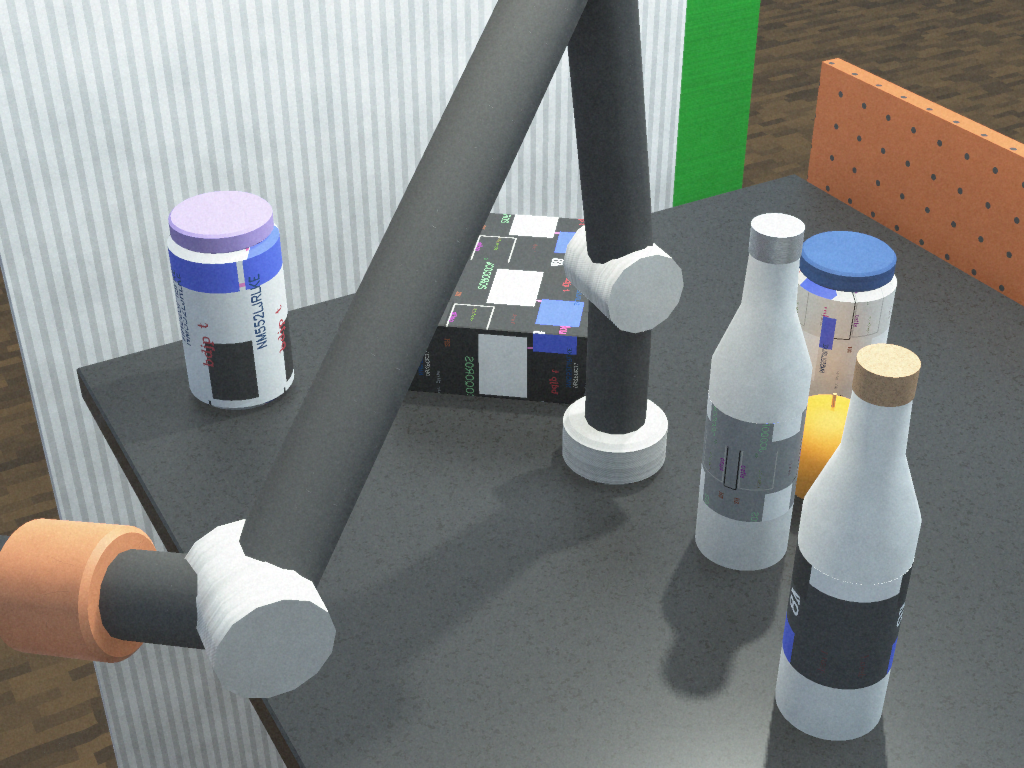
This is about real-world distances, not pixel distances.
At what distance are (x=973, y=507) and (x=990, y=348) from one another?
0.214 meters

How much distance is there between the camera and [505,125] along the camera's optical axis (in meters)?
0.693

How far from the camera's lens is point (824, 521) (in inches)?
27.44

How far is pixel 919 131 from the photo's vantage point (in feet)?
4.098

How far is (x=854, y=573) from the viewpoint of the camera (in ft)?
2.291

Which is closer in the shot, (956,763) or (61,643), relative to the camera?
(61,643)

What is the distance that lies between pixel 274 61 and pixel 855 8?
3.494 m

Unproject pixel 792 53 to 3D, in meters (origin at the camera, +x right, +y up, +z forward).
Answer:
(0.822, 0.969, 4.050)

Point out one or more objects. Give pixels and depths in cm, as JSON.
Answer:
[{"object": "jar", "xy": [231, 299], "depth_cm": 97.5}]

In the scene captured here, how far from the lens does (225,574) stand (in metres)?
0.614

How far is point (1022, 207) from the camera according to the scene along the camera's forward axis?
116.8 cm

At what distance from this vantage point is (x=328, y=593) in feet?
2.839

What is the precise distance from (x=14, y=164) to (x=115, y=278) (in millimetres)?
148

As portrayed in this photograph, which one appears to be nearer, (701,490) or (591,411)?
(701,490)

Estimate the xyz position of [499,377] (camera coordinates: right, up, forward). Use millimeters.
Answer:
(-9, 5, 1035)

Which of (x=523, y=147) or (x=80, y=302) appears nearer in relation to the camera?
(x=80, y=302)

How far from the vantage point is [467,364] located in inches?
40.66

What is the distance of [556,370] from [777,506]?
0.228 m
